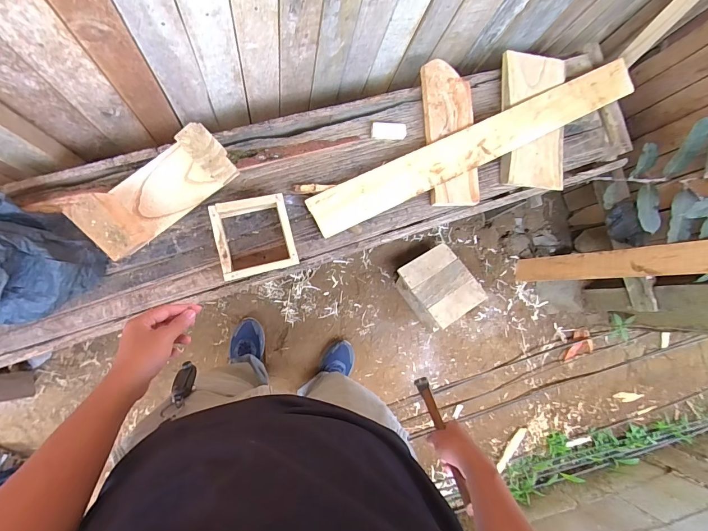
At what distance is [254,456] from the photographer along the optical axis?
0.31 meters

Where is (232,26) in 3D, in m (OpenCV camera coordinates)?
(-0.221, -0.433, 0.667)

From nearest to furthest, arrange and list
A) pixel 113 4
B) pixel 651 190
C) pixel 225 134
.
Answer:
pixel 113 4 < pixel 225 134 < pixel 651 190

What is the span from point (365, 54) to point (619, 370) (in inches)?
65.57

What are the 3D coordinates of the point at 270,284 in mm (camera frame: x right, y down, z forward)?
(-312, 72, 1374)

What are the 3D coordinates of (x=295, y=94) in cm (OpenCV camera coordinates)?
(-15.1, -44.1, 94.6)

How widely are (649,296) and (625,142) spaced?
0.58 m

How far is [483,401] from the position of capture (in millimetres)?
1466

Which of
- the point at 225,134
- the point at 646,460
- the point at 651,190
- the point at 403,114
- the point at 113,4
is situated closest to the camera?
the point at 113,4

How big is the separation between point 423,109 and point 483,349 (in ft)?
3.08

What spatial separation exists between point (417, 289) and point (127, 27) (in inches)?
41.97

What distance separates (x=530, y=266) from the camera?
58.29 inches

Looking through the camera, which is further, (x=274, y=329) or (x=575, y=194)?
(x=575, y=194)

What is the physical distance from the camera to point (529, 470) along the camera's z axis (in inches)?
58.26

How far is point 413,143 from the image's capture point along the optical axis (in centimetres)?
90.0

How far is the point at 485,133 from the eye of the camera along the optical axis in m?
0.89

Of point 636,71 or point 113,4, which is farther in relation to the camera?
point 636,71

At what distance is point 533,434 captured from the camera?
1533 mm

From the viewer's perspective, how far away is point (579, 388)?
159.6 cm

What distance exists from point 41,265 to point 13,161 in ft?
0.92

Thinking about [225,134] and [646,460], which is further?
[646,460]

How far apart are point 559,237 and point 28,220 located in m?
1.88

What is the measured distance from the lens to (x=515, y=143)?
0.91 m
